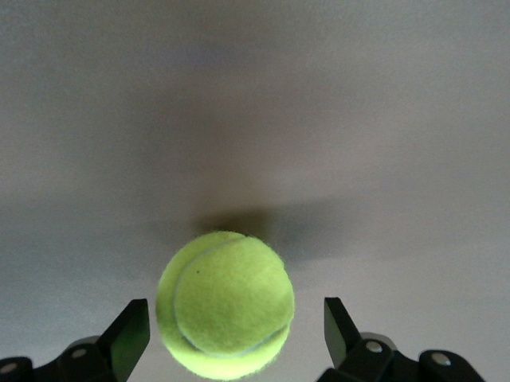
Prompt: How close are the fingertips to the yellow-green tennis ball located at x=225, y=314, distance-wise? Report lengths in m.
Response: 0.043 m.

